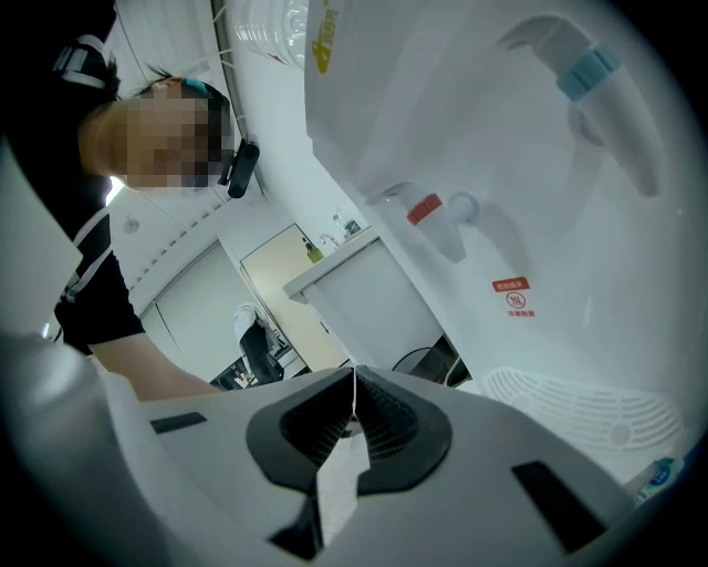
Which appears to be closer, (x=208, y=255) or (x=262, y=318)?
(x=262, y=318)

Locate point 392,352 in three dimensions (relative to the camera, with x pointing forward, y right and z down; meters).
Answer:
(0.663, 0.159, 0.296)

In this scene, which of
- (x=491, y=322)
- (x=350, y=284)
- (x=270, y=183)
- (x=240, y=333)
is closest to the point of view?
(x=491, y=322)

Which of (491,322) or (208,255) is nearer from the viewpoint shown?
(491,322)

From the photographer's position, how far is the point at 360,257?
0.682 metres

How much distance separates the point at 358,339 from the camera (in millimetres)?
631

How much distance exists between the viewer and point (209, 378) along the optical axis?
180.3 cm

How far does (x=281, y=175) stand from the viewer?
55.04 inches

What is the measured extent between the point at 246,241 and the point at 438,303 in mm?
2559

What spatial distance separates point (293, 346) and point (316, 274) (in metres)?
1.417

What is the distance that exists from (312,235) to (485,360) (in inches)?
74.73

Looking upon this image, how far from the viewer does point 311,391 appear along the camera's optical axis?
0.232 ft

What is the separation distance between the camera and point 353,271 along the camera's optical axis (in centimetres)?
66.6

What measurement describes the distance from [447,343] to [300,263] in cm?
174.9

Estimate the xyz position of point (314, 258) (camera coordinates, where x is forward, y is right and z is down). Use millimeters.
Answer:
(698, -168, -100)

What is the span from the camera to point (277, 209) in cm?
227.0

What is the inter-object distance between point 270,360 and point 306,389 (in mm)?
1838

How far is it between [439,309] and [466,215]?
0.367 feet

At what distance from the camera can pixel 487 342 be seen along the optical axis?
161 mm

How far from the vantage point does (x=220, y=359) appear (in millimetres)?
1907

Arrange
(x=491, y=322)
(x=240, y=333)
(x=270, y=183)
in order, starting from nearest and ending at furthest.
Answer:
(x=491, y=322), (x=240, y=333), (x=270, y=183)

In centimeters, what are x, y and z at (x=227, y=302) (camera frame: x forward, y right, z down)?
(207.8, -183.4, 30.0)
